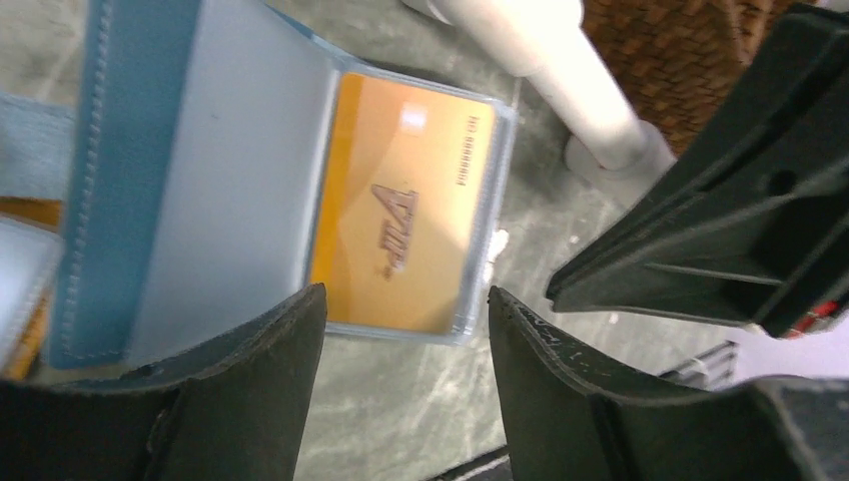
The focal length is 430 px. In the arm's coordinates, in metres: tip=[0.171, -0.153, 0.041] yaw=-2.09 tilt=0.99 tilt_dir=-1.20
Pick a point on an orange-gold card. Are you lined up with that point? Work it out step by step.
Orange-gold card: at (410, 137)
Going straight down, the gripper lands at: (388, 288)
Offset right in the picture ≈ 0.010 m
Offset up in the picture ≈ 0.053 m
Picture right, in the arm's axes = (cos(yaw), sin(yaw)) = (cos(-2.09), sin(-2.09)) = (-0.496, -0.868)
Picture up, in the arm's axes = (-sin(yaw), cos(yaw)) = (0.868, -0.496)
Move = offset right × picture right + offset up × picture up = 0.010 × (-0.496, -0.868) + 0.053 × (0.868, -0.496) = (0.041, -0.035) m
Goal = tip + move = (0.171, -0.153) + (0.041, -0.035) = (0.212, -0.188) m
Distance to move = √(0.041² + (-0.035)²) = 0.054 m
Lined up (within 0.02 m)? 0.054 ≥ 0.02, so no
